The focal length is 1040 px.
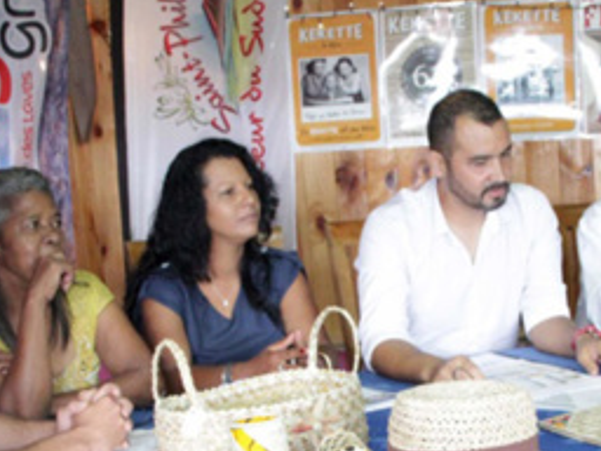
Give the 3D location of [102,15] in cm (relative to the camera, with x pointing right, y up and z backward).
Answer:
(-78, 83, -425)

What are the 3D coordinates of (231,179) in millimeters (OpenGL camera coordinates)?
(-182, 122, -2818)

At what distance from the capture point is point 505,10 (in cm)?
388

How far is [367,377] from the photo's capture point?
235 cm

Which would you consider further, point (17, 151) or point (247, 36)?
point (247, 36)

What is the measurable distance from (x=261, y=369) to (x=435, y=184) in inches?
31.1

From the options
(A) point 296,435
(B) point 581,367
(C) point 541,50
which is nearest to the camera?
(A) point 296,435

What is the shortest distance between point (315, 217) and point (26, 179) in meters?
1.69

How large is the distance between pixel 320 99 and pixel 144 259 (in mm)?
1370

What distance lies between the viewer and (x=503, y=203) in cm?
273

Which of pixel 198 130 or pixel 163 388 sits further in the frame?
pixel 198 130

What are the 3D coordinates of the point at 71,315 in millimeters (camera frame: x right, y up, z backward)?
(-556, -222, -2628)

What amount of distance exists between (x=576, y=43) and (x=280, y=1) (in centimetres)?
112

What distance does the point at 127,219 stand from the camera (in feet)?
13.9

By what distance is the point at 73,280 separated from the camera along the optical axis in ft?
8.79

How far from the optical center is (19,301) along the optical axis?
8.68 feet

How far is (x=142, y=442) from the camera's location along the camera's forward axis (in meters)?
1.85

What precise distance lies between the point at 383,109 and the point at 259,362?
6.00ft

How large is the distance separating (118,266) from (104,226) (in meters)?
0.17

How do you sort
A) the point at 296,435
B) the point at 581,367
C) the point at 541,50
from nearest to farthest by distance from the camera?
the point at 296,435 < the point at 581,367 < the point at 541,50

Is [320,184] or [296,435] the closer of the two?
[296,435]

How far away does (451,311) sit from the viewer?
2799 mm

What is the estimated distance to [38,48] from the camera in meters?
3.17
